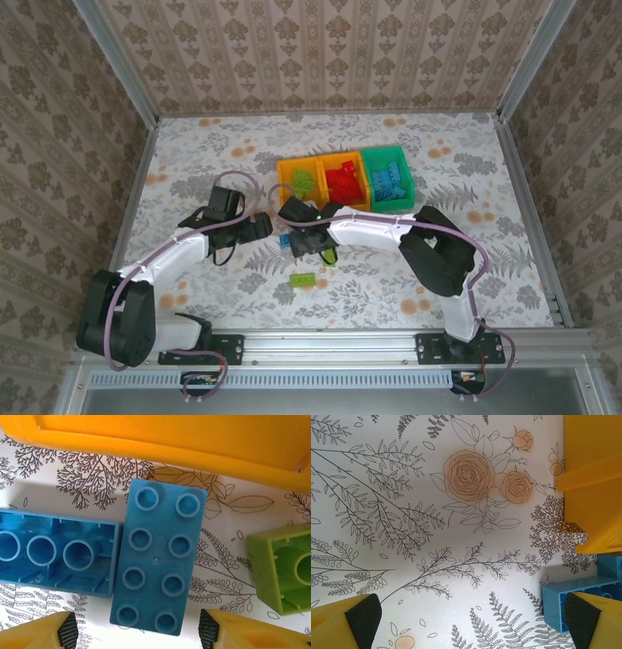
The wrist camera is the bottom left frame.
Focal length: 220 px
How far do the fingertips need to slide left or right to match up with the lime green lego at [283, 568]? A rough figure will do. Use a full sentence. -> With respect to the gripper tips, the lateral displacement of the lime green lego at [283, 568] is 0.06 m right.
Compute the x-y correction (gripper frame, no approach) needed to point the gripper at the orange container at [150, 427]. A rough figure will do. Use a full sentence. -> You point straight at the orange container at [150, 427] after moving 0.00 m right and 0.07 m up.
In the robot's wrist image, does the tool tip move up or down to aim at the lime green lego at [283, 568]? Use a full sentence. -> From the wrist cam's viewpoint, getting the tool on the lime green lego at [283, 568] means going up.
